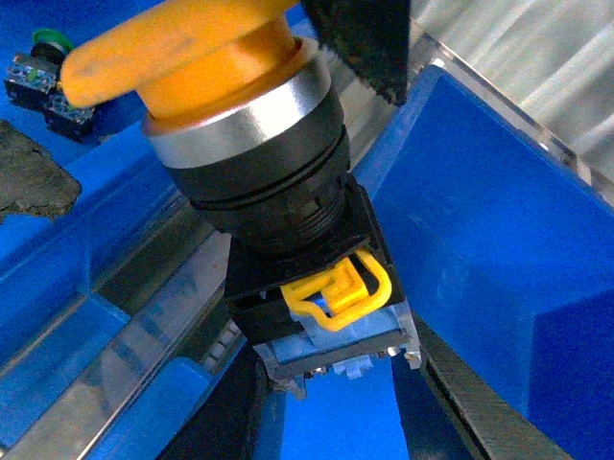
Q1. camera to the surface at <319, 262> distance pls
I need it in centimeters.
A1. approximately 6.7 cm

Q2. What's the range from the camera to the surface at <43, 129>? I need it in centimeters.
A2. approximately 34.4 cm

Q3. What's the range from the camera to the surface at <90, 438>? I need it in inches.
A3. approximately 9.4 in

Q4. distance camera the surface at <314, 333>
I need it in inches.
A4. approximately 2.9 in

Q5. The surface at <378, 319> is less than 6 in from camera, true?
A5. yes

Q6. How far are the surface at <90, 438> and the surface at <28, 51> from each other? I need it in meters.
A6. approximately 0.368 m

